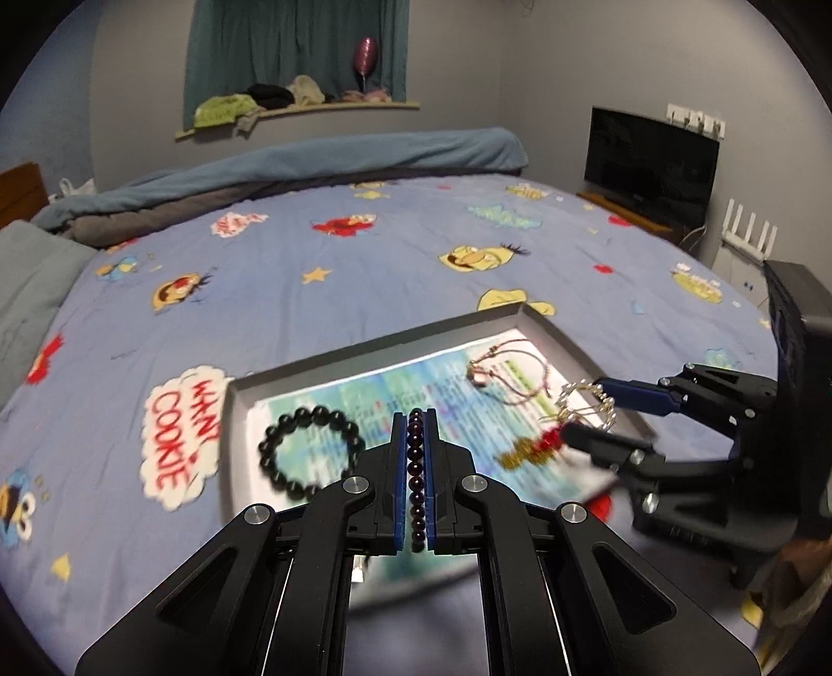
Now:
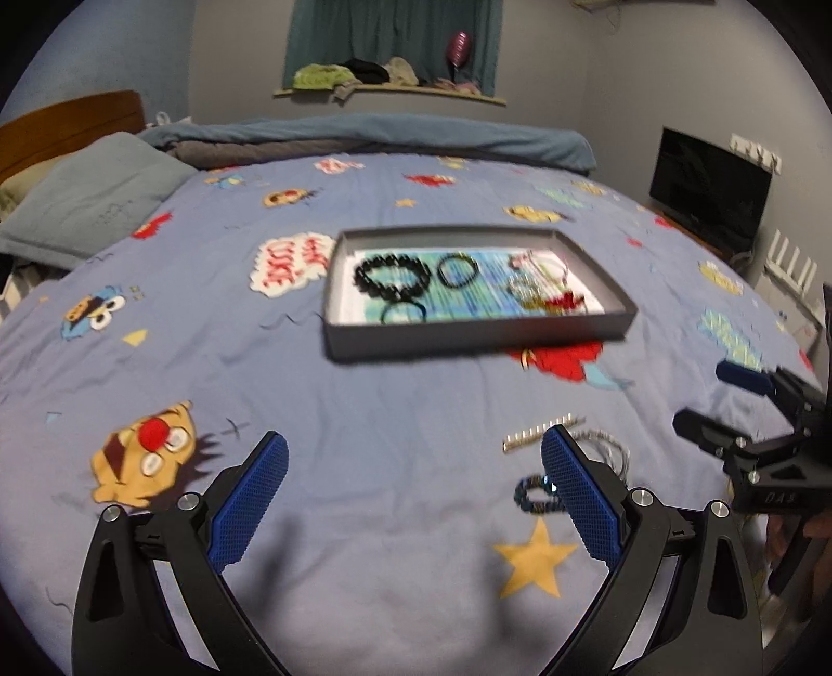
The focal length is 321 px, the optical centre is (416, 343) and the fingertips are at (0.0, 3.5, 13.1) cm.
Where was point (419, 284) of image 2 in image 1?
[351, 460]
